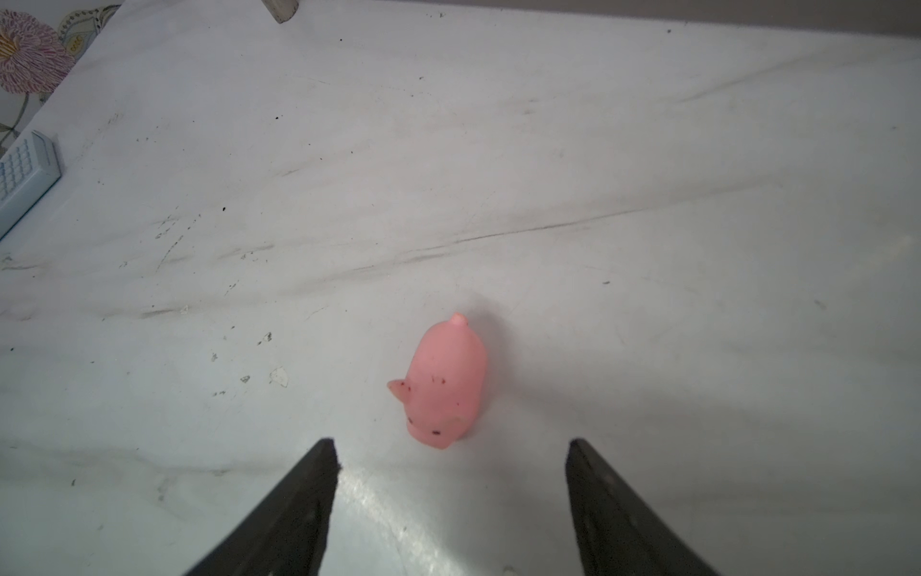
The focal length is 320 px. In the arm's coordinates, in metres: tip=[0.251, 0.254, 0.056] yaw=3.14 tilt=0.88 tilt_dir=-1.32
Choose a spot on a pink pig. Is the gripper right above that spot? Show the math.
Pink pig: pixel (439, 390)
Spot straight below the gripper: (481, 446)
Gap right in the picture ≈ -0.009 m
Gap up in the picture ≈ 0.019 m
Picture right, in the arm's axes = (cos(yaw), sin(yaw)) = (cos(3.14), sin(3.14)) = (-1.000, 0.002)
Picture up, in the arm's axes = (-sin(yaw), cos(yaw)) = (-0.002, -1.000)
Move = gap right × picture right + gap up × picture up = -0.009 × (-1.000, 0.002) + 0.019 × (-0.002, -1.000) = (0.009, -0.019) m
Goal = tip + move = (0.251, 0.254) + (0.009, -0.019) = (0.260, 0.235) m
Length of the move = √(0.009² + (-0.019)²) = 0.021 m
Lined up (within 0.02 m)? 0.021 ≥ 0.02, so no
